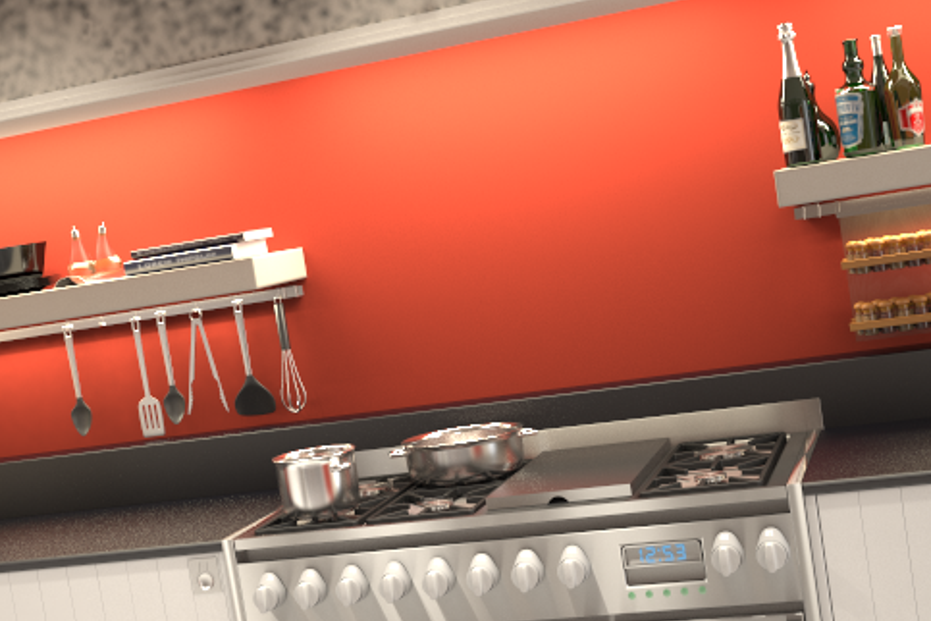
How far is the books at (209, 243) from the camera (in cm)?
459.1
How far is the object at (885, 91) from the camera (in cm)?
402.8
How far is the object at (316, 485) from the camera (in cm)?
408.2
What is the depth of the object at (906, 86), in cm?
393.0
